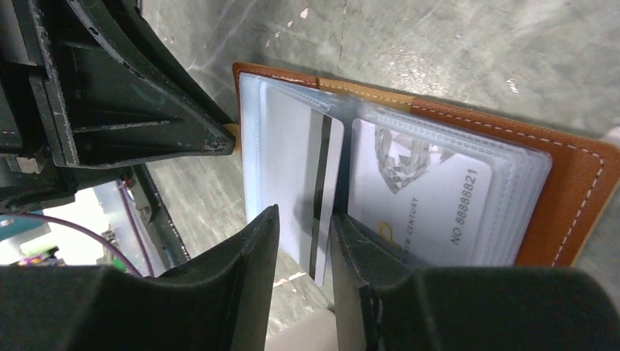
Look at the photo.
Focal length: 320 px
Give me the range from the camera to the wallet. Report lengths in millimetres. Format: JSON
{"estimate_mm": 82}

What left-right shift would put the TCP in line with the wallet? Report lengths in millimetres. Format: JSON Use signs: + is left.
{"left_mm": -75}

